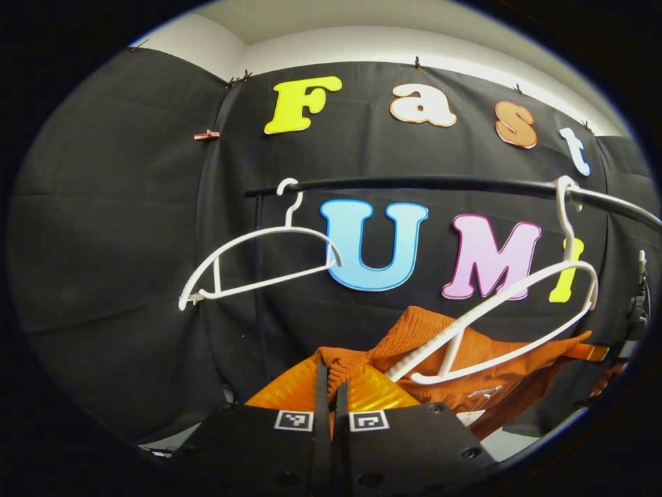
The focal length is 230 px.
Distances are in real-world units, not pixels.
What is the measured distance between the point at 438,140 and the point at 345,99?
367 millimetres

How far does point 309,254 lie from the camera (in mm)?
718

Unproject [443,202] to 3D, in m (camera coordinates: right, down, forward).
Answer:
(0.345, -0.162, 0.600)

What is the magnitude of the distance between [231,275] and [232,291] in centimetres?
55.2

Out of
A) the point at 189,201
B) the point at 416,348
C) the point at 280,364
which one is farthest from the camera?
the point at 280,364

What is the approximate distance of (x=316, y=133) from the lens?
2.179 feet

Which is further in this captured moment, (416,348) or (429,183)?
(429,183)

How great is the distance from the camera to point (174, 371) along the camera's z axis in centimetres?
59.8

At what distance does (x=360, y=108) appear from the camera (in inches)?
24.40

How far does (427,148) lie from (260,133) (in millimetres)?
600

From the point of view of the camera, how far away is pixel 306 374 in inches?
4.05

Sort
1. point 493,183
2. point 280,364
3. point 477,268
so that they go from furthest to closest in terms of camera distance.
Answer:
point 280,364 > point 477,268 > point 493,183

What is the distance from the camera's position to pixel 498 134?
496mm

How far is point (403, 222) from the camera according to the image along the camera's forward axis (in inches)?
25.10

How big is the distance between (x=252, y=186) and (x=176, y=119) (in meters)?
0.483

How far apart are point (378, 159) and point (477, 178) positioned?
52.6cm

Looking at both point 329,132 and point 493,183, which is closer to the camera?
point 493,183

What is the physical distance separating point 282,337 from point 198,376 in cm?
49.7

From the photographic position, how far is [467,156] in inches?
21.75

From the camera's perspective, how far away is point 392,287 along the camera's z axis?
2.213ft

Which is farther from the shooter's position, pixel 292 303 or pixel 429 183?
pixel 292 303

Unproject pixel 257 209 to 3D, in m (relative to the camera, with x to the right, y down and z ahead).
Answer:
(-0.159, -0.096, 0.452)

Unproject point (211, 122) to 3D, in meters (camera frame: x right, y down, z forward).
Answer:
(-0.524, -0.630, 0.708)
